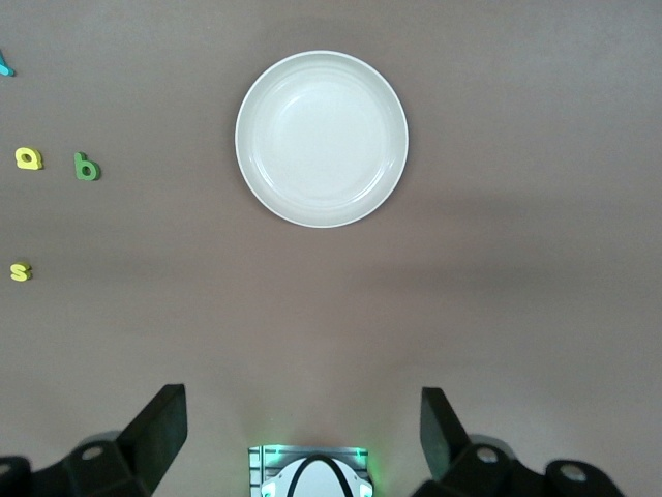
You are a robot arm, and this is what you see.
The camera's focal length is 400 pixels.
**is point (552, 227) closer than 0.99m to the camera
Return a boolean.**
True

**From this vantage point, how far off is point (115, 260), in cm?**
52.7cm.

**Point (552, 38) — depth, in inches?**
17.4in.

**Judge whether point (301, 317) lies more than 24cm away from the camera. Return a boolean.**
True

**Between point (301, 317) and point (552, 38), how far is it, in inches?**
17.9in.

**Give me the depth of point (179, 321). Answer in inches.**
22.0in.

